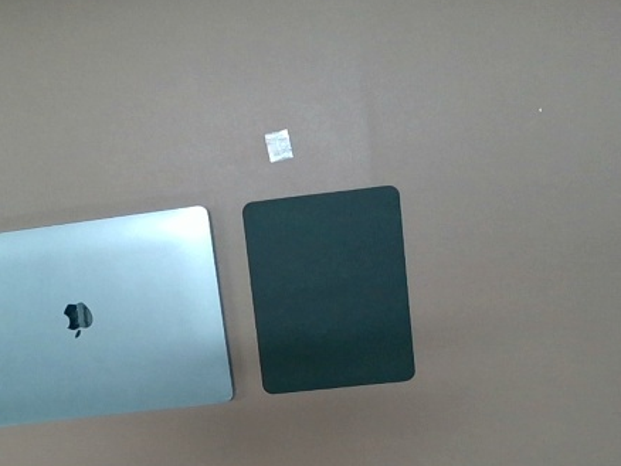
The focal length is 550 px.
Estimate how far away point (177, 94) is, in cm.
56.5
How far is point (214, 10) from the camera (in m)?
0.55
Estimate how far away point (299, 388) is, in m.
0.59
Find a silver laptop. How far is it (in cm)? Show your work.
Pixel: (78, 319)
Endpoints: (70, 225), (96, 414)
Size in pixels = √((96 - 70)² + (414 - 225)²) = 191 px
Actual size ≈ 20.9 cm
Depth = focal length × actual size / size in pixels = 550 × 20.9 / 191 = 60.2 cm
